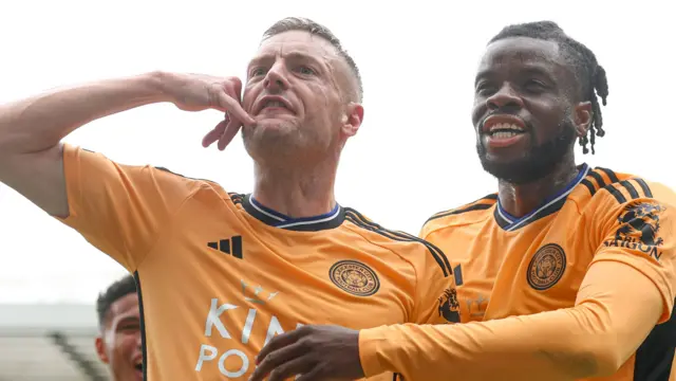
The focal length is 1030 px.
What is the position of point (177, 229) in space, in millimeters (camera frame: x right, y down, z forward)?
(-555, 134, 3576)

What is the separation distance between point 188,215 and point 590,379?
1546mm

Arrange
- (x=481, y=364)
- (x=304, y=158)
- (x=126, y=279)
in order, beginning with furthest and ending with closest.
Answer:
(x=126, y=279)
(x=304, y=158)
(x=481, y=364)

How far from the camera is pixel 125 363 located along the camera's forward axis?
15.6 ft

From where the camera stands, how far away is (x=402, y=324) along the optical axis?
341 cm

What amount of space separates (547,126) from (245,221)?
3.98 feet

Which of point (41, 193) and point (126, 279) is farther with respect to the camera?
point (126, 279)

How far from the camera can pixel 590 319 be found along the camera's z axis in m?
3.31

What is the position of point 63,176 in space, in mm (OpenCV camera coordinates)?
(-894, -46, 3359)

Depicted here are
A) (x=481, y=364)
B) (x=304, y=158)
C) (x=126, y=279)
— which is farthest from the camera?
(x=126, y=279)

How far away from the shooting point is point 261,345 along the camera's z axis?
344 cm

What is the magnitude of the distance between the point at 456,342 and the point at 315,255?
2.35ft

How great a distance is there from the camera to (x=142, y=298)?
3.56m

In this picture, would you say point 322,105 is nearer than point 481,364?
No

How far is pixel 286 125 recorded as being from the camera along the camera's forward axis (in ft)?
12.4

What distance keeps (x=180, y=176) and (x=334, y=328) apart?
867 millimetres

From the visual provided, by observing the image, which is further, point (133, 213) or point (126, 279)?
point (126, 279)

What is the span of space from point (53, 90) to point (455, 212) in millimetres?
1894

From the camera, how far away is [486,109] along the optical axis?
4031 mm

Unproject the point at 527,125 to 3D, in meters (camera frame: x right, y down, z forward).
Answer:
(0.72, -0.25, 3.93)

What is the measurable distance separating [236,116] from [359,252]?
0.68 m

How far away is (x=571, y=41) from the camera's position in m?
4.16

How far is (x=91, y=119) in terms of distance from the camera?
11.2ft
